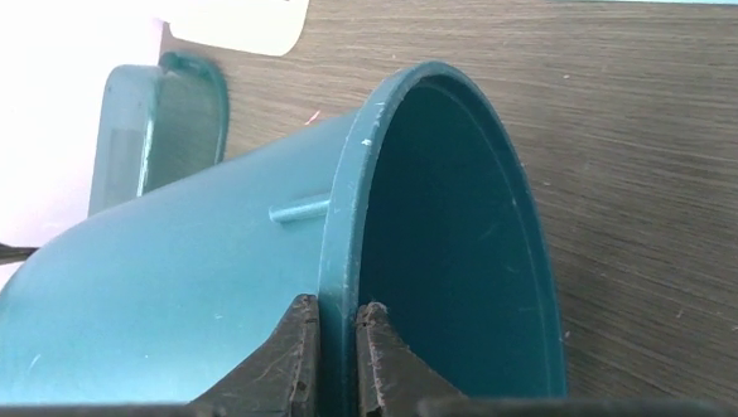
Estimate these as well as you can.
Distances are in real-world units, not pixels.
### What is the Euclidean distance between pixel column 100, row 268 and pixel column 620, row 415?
19.5 cm

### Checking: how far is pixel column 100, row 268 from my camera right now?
19.2 cm

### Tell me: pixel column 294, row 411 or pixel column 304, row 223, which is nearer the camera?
pixel column 294, row 411

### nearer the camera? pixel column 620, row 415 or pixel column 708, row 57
pixel column 620, row 415

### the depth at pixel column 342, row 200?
14.8 cm

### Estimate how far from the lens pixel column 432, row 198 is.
26.1 cm

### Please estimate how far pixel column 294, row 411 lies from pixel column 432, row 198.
19.4 cm

